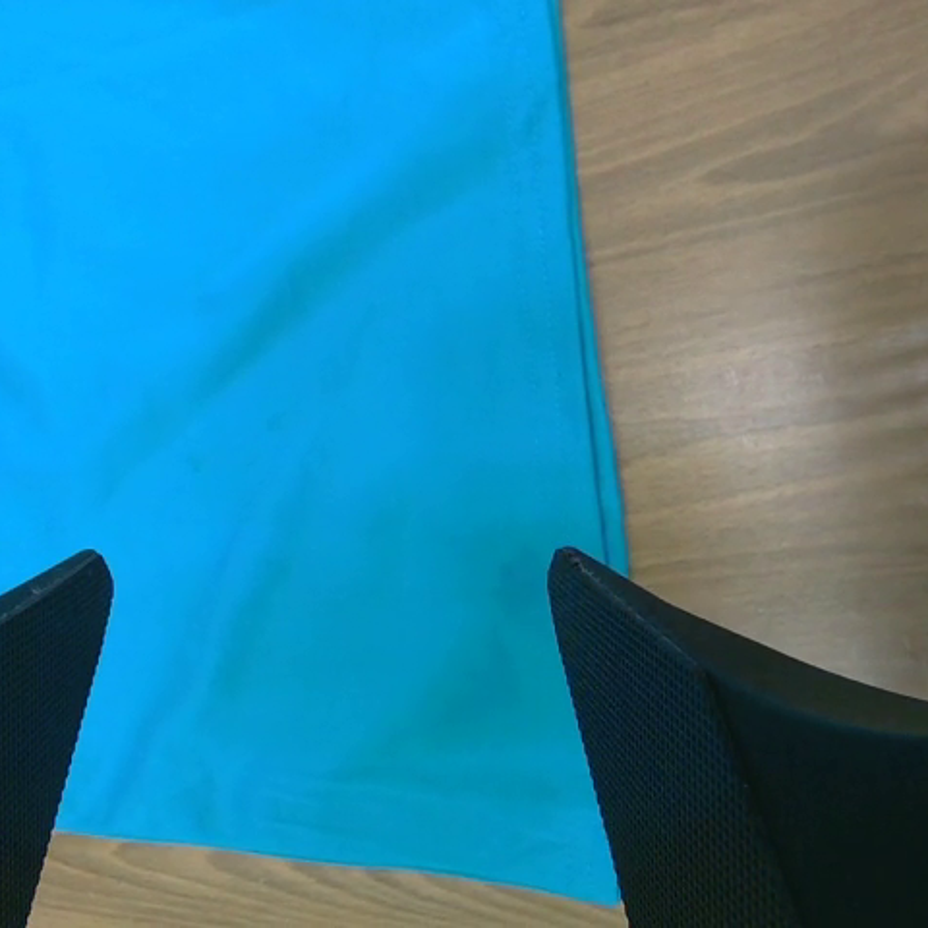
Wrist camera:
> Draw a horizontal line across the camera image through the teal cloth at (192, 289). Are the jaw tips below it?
Yes.
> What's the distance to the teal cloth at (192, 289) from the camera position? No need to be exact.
It's about 11 inches away.
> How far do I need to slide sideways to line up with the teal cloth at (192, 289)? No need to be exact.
That's 2 inches to the left.
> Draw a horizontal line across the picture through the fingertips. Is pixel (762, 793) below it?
Yes.
